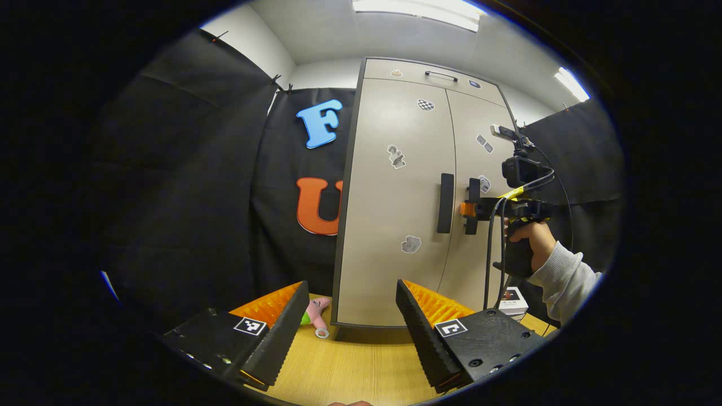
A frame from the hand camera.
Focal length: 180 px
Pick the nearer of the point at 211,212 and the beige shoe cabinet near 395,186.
The beige shoe cabinet near 395,186

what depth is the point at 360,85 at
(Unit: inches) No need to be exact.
15 inches

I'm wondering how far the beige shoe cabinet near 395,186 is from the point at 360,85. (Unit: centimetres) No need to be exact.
33 centimetres

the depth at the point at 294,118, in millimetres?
817 millimetres

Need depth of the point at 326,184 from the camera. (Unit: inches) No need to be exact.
31 inches

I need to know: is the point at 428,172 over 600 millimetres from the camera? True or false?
False

